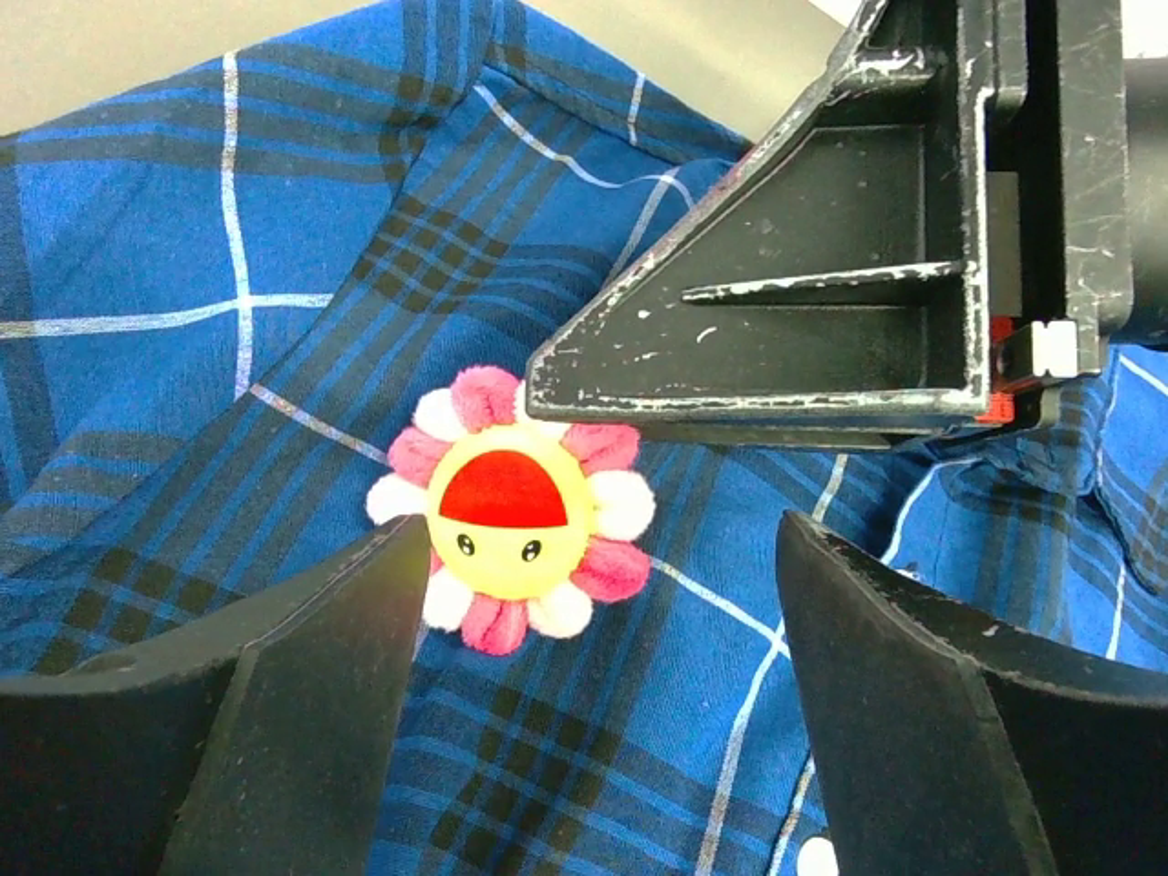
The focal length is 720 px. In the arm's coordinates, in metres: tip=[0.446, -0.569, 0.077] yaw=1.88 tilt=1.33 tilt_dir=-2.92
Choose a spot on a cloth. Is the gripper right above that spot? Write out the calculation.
Cloth: at (269, 245)
Spot straight below the gripper: (569, 558)
Error right in the image ≈ -0.080 m
Error up in the image ≈ 0.074 m
Image right, in the arm's axes = (cos(yaw), sin(yaw)) = (cos(1.88), sin(1.88)) = (-0.304, 0.953)
Image up, in the arm's axes = (-sin(yaw), cos(yaw)) = (-0.953, -0.304)
Move = error right * image right + error up * image up = -0.080 * (-0.304, 0.953) + 0.074 * (-0.953, -0.304) = (-0.046, -0.099) m
Goal = tip + move = (0.446, -0.569) + (-0.046, -0.099) = (0.400, -0.668) m
Length of the move = sqrt((-0.046)^2 + (-0.099)^2) = 0.109 m
Lined up (within 0.02 m)? 0.109 >= 0.02, so no
